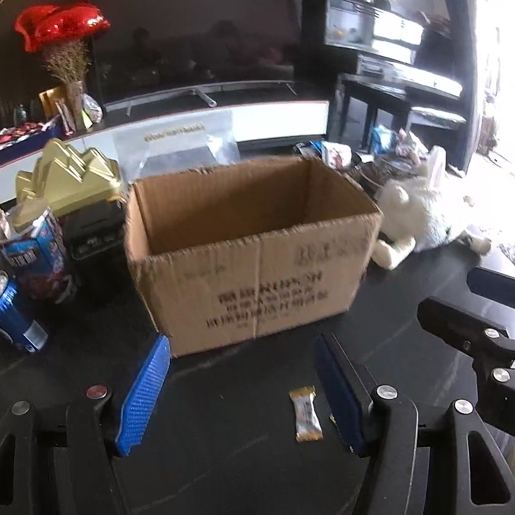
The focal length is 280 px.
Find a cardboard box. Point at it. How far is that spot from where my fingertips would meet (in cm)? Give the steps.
Where the fingertips would meet: pixel (240, 338), depth ≈ 13.1 cm
Cardboard box: pixel (263, 246), depth ≈ 22.1 cm
Forward = object depth − fingertip depth = 22.1 − 13.1 = 9.0 cm
Right of the fingertips ≈ 1.8 cm
Down from the fingertips ≈ -5.0 cm
Distance = √(forward² + right² + down²) = √(9.0² + 1.8² + (-5.0)²) = 10.5 cm
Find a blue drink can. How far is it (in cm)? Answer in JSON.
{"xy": [4, 304], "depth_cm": 23.4}
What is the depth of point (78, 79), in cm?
102.3
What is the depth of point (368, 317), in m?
0.34
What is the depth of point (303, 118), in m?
1.37
